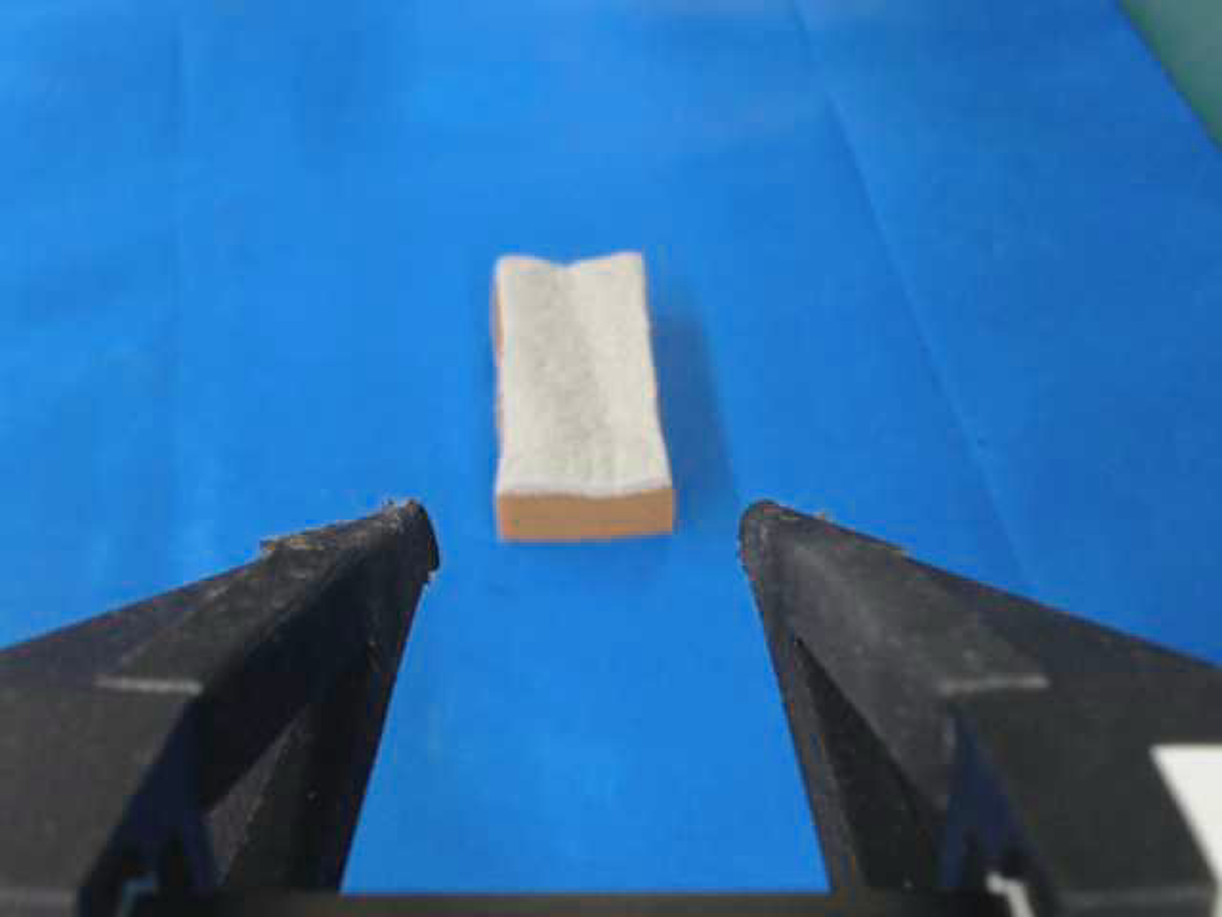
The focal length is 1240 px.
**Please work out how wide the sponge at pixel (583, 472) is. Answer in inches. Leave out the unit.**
2.0

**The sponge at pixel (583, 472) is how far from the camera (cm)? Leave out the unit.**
39.3

